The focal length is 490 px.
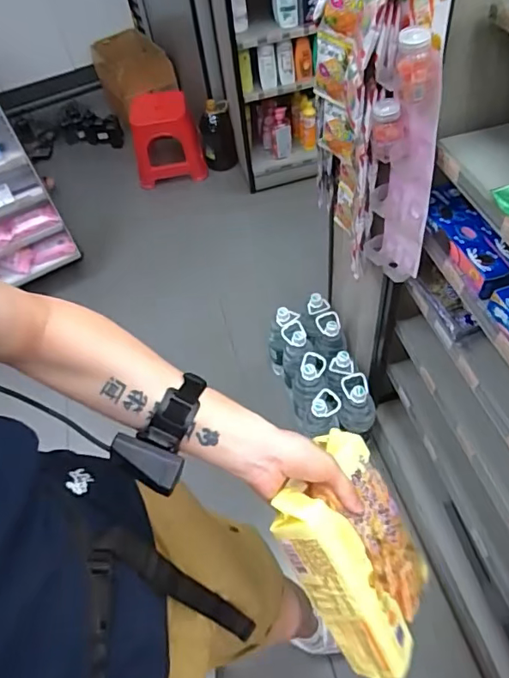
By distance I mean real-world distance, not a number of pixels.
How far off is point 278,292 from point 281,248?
23.1cm

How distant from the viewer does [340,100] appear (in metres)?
0.780

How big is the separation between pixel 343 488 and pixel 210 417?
0.158 metres

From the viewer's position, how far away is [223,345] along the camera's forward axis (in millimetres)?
2591

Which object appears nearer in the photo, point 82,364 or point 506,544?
point 82,364

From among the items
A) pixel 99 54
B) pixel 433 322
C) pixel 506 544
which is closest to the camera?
pixel 433 322

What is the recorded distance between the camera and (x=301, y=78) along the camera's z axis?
1854 mm

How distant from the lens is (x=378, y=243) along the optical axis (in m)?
0.910

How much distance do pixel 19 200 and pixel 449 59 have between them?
141.6cm

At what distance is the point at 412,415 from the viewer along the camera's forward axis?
4.042 ft

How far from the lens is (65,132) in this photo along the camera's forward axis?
96.31 inches

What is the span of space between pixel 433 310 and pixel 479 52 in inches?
17.41

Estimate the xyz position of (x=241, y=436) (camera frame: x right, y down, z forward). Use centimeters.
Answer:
(-1.2, 9.0, 50.6)

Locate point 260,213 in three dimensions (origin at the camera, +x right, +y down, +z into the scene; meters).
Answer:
(0.029, -0.596, 2.200)

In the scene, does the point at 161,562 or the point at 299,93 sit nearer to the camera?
the point at 161,562

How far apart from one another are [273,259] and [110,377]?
1.882m

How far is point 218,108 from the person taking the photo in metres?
2.060

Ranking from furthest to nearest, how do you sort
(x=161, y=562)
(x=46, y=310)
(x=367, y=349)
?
1. (x=367, y=349)
2. (x=161, y=562)
3. (x=46, y=310)

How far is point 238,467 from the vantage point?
0.502 m

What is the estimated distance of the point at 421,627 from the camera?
4.285ft

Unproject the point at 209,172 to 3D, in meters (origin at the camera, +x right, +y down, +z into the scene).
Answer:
(-0.218, -0.809, 2.242)

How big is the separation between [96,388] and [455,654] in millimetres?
1188

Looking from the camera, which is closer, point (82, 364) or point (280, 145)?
point (82, 364)
